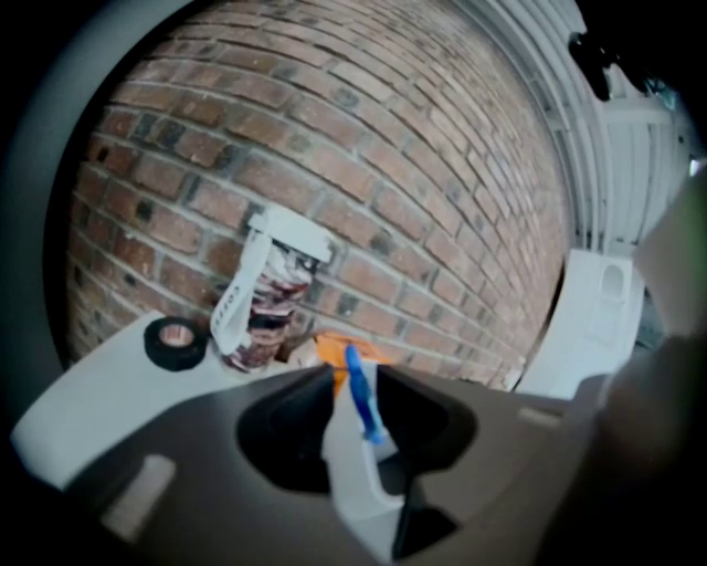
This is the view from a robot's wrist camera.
Of the point at <391, 287> and the point at <232, 146>, the one sitting further away is the point at <391, 287>.
Of the point at <275, 197> and the point at <453, 150>, the one sitting further away is the point at <453, 150>.
Of the point at <260, 152> and the point at <271, 209>, the one sitting further away is the point at <260, 152>.
The camera is separated from the point at <292, 201> by 197 mm.
The point at <275, 197> and the point at <260, 152> sit about 68 mm from each other.
